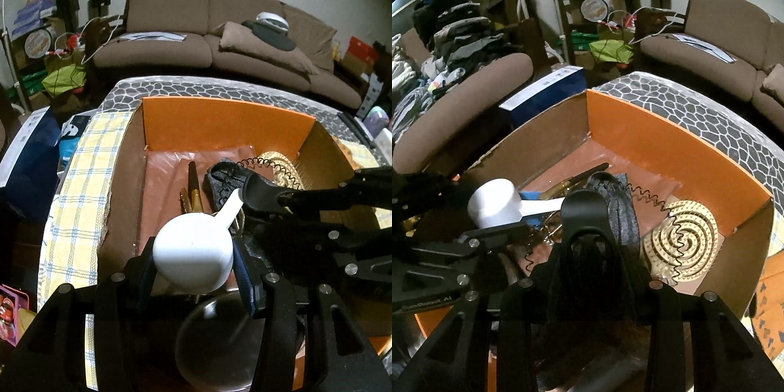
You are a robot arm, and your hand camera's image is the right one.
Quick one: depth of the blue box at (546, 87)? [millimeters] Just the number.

645

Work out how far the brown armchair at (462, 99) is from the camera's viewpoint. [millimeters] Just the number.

505

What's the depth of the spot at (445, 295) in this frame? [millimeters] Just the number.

63

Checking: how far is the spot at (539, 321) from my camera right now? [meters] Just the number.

0.062

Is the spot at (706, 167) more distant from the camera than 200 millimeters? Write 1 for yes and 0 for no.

0

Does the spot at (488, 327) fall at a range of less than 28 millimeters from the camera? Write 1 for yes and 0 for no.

0

